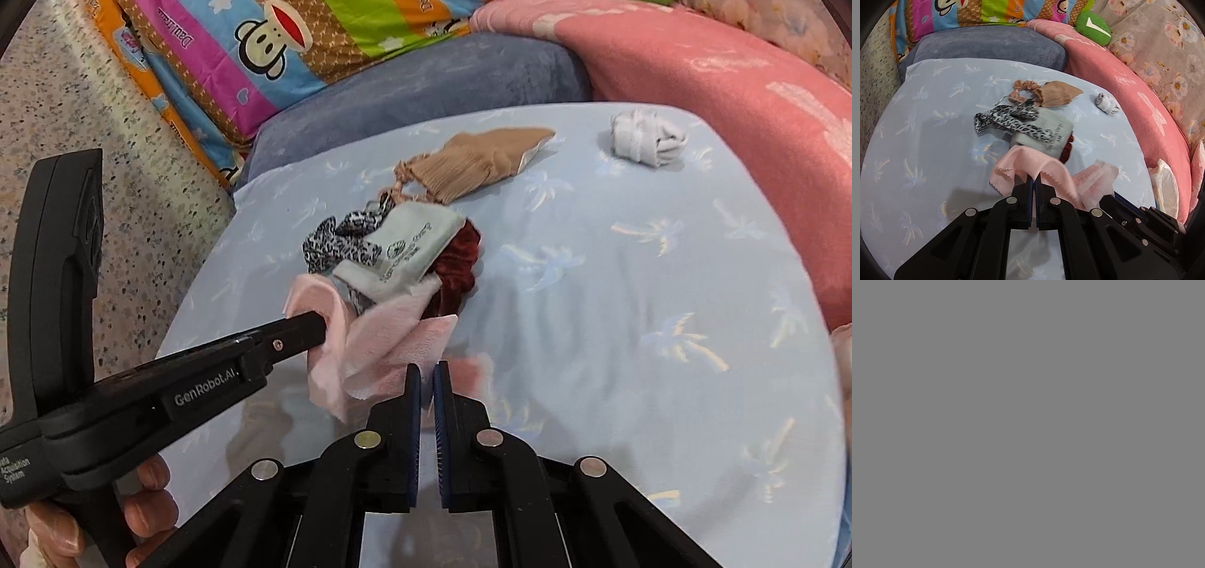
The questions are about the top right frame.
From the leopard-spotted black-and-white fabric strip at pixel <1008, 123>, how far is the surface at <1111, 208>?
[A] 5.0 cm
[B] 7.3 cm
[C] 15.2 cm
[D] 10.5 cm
[C]
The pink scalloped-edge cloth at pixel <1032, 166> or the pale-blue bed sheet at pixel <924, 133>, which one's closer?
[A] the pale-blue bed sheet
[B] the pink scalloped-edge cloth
[B]
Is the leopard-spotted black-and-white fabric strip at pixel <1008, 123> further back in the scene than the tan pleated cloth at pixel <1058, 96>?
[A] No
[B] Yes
[A]
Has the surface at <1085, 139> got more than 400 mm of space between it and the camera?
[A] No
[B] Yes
[A]
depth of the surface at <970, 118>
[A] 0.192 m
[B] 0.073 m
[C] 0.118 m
[A]
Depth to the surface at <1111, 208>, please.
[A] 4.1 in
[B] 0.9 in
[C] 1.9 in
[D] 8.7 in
[A]
